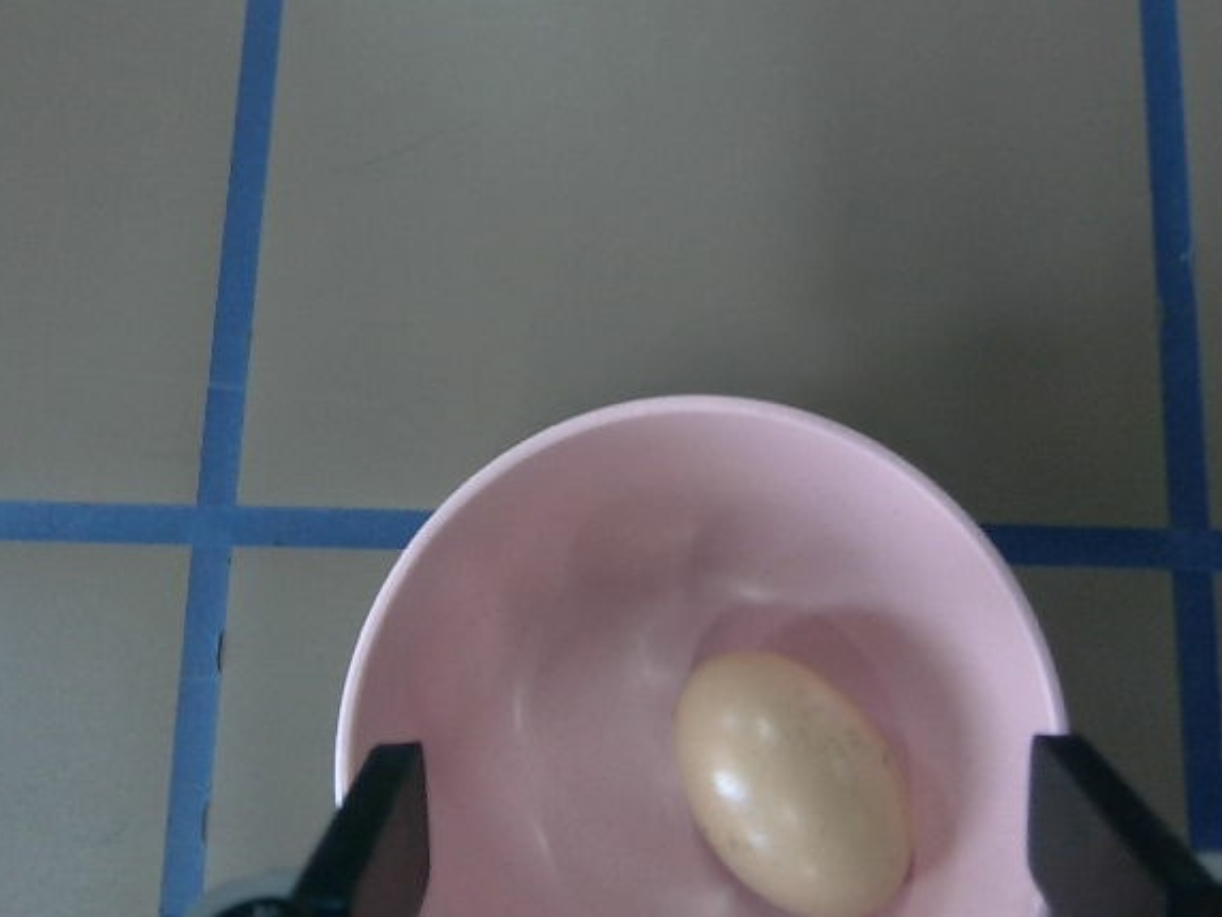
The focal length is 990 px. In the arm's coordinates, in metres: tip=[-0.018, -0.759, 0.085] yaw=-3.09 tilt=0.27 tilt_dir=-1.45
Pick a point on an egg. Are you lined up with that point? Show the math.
Egg: pixel (791, 779)
Going straight down, the gripper lands at: (706, 716)
Error right in the picture ≈ 0.017 m
Error up in the picture ≈ -0.011 m
Picture right, in the arm's axes = (cos(yaw), sin(yaw)) = (cos(-3.09), sin(-3.09)) = (-0.999, -0.052)
Picture up, in the arm's axes = (-sin(yaw), cos(yaw)) = (0.052, -0.999)
Move = error right · picture right + error up · picture up = 0.017 · (-0.999, -0.052) + (-0.011) · (0.052, -0.999) = (-0.018, 0.010) m
Target = tip + move = (-0.018, -0.759) + (-0.018, 0.010) = (-0.036, -0.749) m
Length of the move = √((-0.018)² + 0.010²) = 0.021 m
Lined up (within 0.02 m)? 0.021 ≥ 0.02, so no
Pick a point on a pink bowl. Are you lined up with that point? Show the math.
Pink bowl: pixel (663, 533)
Going straight down, the gripper lands at: (706, 716)
Error right in the picture ≈ -0.008 m
Error up in the picture ≈ 0.039 m
Picture right, in the arm's axes = (cos(yaw), sin(yaw)) = (cos(-3.09), sin(-3.09)) = (-0.999, -0.052)
Picture up, in the arm's axes = (-sin(yaw), cos(yaw)) = (0.052, -0.999)
Move = error right · picture right + error up · picture up = -0.008 · (-0.999, -0.052) + 0.039 · (0.052, -0.999) = (0.010, -0.039) m
Target = tip + move = (-0.018, -0.759) + (0.010, -0.039) = (-0.008, -0.798) m
Length of the move = √(0.010² + (-0.039)²) = 0.040 m
Lined up (within 0.02 m)? 0.040 ≥ 0.02, so no
